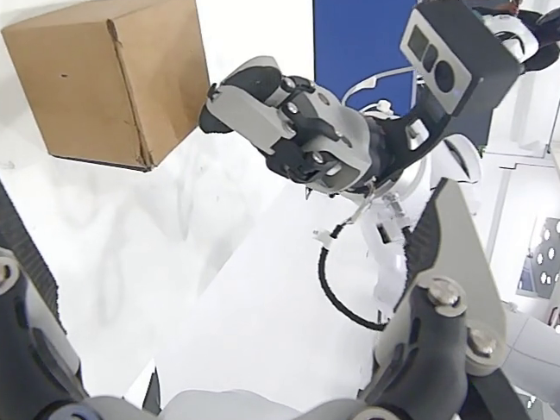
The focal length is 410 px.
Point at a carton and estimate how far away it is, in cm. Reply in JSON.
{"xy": [100, 81], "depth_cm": 21.1}
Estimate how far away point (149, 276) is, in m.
0.379
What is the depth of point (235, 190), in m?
0.518
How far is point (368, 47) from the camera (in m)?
1.166
